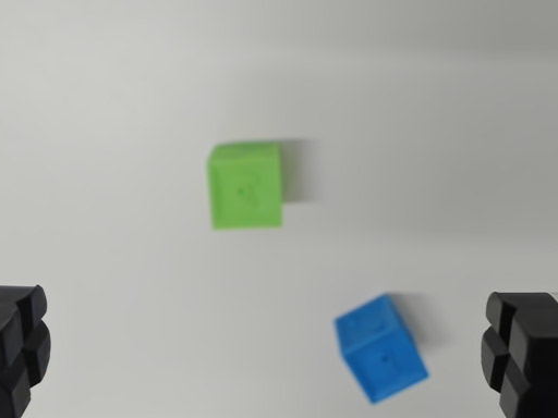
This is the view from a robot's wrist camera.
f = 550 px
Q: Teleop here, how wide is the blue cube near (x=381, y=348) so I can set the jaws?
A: 5.6 centimetres
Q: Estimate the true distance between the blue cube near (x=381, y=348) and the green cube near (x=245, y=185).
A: 17.2 centimetres
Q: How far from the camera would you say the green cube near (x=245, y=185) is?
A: 41.3 centimetres
